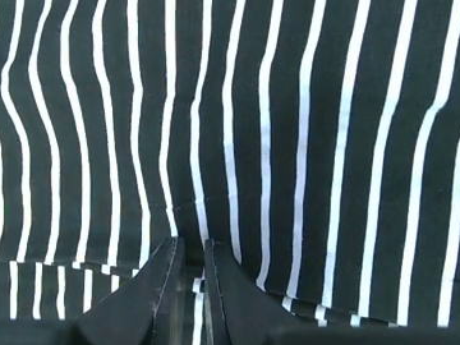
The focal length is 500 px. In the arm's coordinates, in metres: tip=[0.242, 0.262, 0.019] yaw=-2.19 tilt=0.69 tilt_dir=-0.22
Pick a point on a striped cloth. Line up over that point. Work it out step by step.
Striped cloth: at (27, 104)
Where the gripper would land: (200, 245)
Gap right in the picture ≈ -0.059 m
Gap up in the picture ≈ 0.041 m
Picture right, in the arm's axes = (cos(yaw), sin(yaw)) = (cos(-2.19), sin(-2.19)) = (-0.580, -0.814)
Picture up, in the arm's axes = (-sin(yaw), cos(yaw)) = (0.814, -0.580)
Move = gap right × picture right + gap up × picture up = -0.059 × (-0.580, -0.814) + 0.041 × (0.814, -0.580) = (0.068, 0.024) m
New position = tip + move = (0.242, 0.262) + (0.068, 0.024) = (0.310, 0.286) m
Length of the move = √(0.068² + 0.024²) = 0.072 m
Lined up to begin with (within 0.02 m)? 0.072 ≥ 0.02, so no
